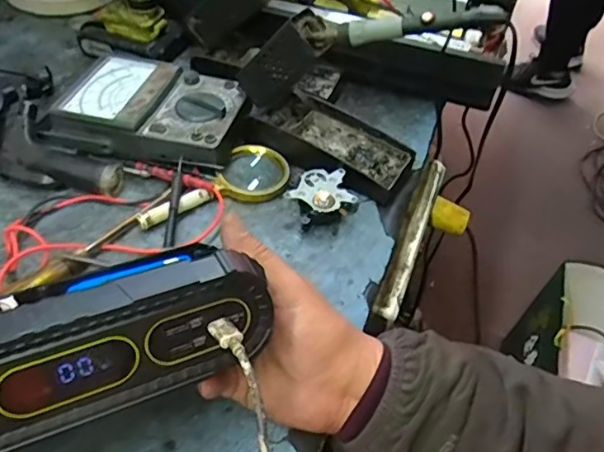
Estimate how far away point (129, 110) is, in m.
0.538
